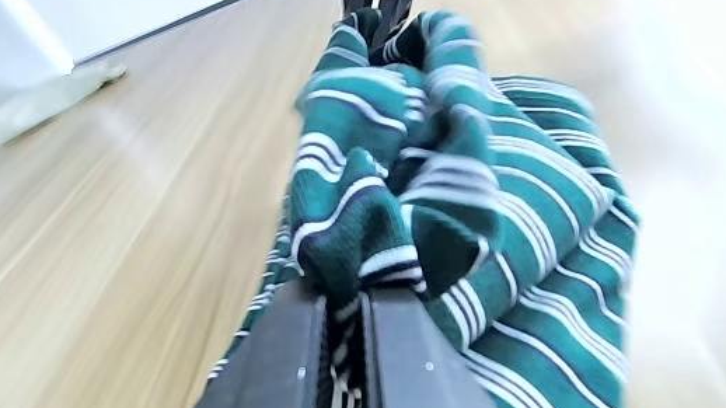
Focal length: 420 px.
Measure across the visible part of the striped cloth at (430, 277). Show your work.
Actual size ~ 16.4 cm
Opposite edges: (267, 267), (622, 290)
Apparent size = sqrt((622 - 267)**2 + (290 - 267)**2) = 356 px
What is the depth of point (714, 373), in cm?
13.1
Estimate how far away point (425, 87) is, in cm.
12.4
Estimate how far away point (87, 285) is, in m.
0.29
